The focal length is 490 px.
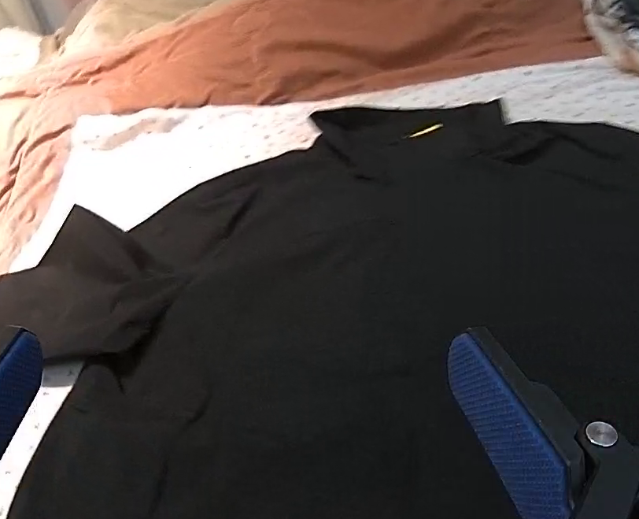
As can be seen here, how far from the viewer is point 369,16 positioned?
2.278ft

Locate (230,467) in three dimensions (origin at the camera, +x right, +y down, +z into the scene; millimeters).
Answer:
(-56, 147, 320)

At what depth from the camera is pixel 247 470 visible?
317 mm

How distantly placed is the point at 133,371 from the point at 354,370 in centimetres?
18.8

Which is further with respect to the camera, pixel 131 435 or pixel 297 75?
pixel 297 75

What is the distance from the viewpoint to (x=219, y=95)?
0.723m

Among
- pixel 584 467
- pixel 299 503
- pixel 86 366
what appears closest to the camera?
pixel 584 467

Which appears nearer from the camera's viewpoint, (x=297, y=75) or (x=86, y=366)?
(x=86, y=366)

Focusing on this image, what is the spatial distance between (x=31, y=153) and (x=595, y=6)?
97.2cm

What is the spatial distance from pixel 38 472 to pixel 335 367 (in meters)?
0.250

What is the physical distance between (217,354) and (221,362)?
0.035 ft

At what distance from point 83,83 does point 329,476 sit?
0.794m

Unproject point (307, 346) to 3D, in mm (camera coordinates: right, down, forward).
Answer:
(-9, 69, 389)

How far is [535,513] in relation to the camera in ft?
0.254

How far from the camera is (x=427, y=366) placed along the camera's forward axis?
347mm

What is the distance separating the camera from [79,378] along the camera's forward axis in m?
0.397

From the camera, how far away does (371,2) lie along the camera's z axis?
69.2cm

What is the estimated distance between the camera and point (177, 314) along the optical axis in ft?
1.426

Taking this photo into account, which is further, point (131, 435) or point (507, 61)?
point (507, 61)

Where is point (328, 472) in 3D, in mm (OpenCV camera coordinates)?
(10, 140, 304)

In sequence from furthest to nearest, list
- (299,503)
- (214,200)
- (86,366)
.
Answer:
(214,200) > (86,366) > (299,503)

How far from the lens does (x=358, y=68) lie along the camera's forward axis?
2.316 feet

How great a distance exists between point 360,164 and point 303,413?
314mm
